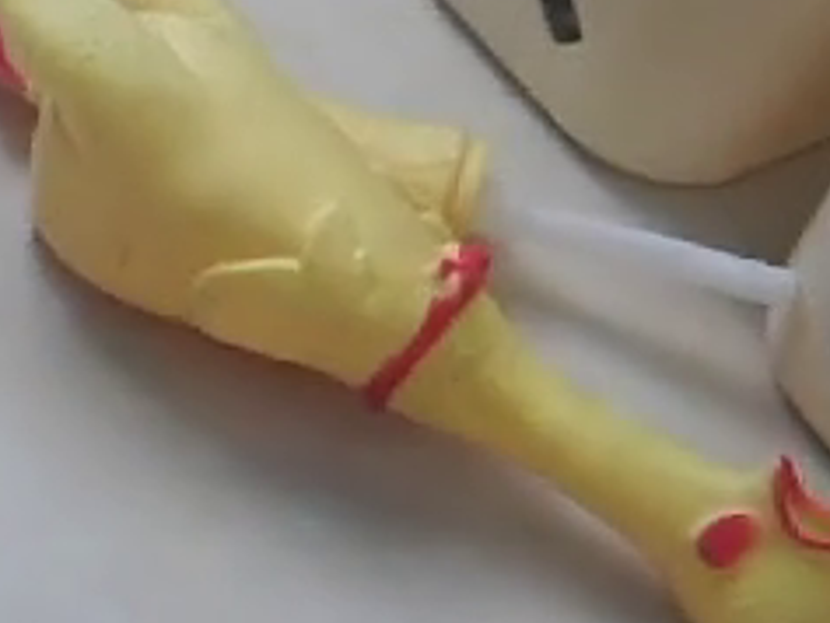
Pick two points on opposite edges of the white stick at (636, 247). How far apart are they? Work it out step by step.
Real span ≈ 9.0 cm
Edges: (493, 208), (794, 292)
Span in pixels = √((794 - 493)² + (292 - 208)²) = 313 px
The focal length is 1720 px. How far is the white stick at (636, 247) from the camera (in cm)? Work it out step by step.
Distance from the camera = focal length · real span / span in pixels = 1720 · 9.0 / 313 = 49.5 cm
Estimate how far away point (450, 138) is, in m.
0.512
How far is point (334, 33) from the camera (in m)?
0.584
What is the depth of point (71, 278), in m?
0.501
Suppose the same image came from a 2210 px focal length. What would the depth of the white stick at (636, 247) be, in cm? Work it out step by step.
Distance from the camera = focal length · real span / span in pixels = 2210 · 9.0 / 313 = 63.5 cm
